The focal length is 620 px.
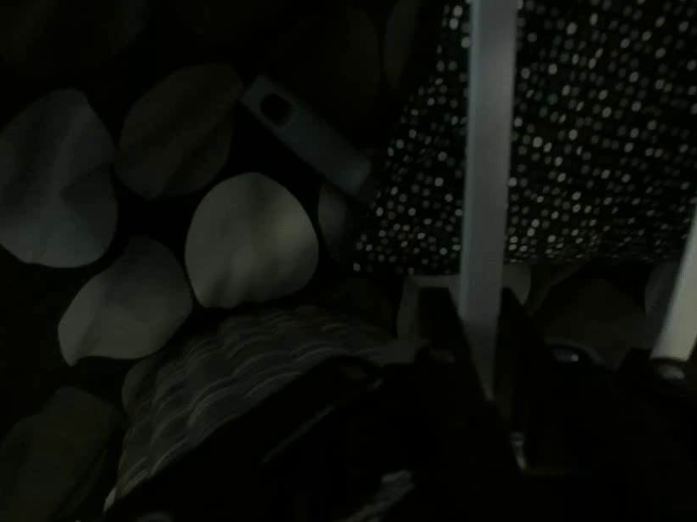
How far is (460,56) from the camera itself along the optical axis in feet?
0.979

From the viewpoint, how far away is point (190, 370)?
335 mm

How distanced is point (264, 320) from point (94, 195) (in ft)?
0.391

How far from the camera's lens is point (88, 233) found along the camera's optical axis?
0.299 m

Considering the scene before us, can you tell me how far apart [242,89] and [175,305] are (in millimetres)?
122

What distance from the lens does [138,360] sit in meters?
0.365

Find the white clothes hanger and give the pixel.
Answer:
(492, 80)

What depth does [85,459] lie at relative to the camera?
0.373 m

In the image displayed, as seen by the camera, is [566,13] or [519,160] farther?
[519,160]

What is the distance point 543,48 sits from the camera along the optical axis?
0.947ft

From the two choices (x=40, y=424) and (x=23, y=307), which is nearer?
(x=23, y=307)

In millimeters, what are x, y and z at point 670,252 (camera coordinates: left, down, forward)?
(-193, -5, 374)

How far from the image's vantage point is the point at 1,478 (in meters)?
0.338

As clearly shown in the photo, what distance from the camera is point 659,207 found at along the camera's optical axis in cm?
34.1

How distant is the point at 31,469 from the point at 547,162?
324 mm

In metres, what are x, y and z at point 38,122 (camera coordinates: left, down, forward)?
(0.135, -0.060, 0.272)

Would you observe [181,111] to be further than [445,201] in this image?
No

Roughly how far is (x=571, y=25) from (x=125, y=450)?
31.4cm
